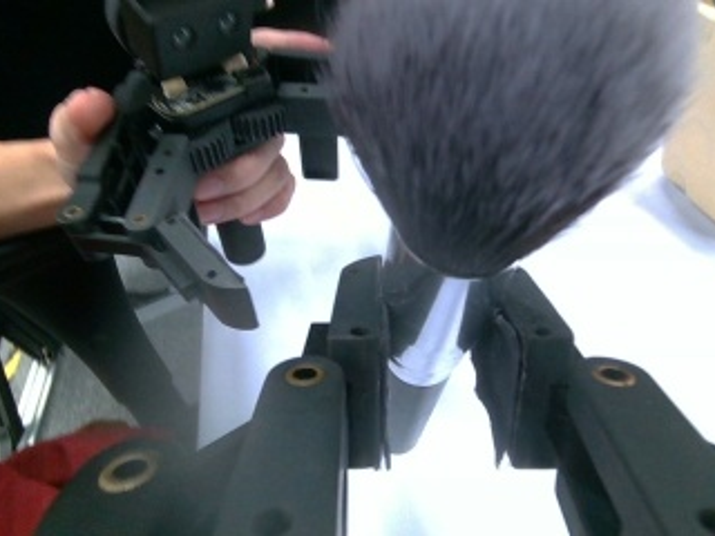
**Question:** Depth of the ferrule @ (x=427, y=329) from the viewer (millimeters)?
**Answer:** Approximately 87 millimeters.

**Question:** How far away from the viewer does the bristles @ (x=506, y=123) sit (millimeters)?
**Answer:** Approximately 53 millimeters.

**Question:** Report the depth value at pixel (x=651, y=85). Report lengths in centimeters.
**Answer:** Approximately 5.1 centimeters.

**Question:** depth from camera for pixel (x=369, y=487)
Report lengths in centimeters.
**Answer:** Approximately 22.8 centimeters.

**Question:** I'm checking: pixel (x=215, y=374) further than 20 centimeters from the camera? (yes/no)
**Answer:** Yes.

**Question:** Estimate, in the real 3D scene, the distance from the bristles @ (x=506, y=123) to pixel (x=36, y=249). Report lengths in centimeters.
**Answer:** Approximately 40.5 centimeters.

